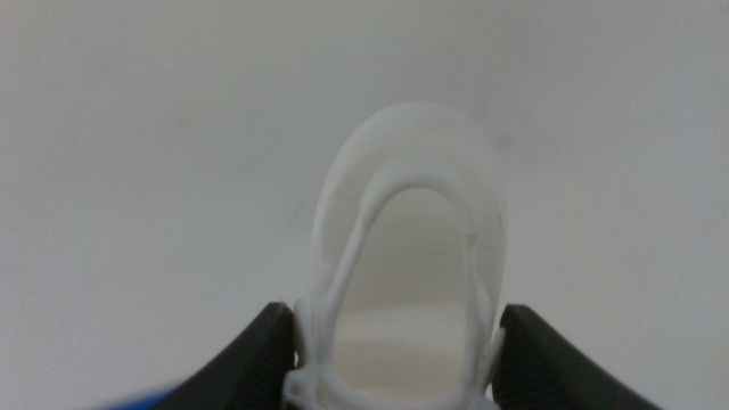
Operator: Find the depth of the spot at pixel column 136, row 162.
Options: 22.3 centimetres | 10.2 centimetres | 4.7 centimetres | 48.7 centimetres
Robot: 22.3 centimetres
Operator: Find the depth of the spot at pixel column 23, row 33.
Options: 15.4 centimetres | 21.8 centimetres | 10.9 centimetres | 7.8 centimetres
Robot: 21.8 centimetres
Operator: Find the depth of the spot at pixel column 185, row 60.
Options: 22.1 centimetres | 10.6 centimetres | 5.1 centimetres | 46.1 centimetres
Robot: 22.1 centimetres
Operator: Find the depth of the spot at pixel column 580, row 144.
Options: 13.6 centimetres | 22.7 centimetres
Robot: 22.7 centimetres
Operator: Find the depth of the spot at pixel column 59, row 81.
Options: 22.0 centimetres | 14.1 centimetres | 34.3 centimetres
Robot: 22.0 centimetres
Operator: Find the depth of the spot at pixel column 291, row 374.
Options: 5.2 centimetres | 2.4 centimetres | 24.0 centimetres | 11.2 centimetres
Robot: 11.2 centimetres
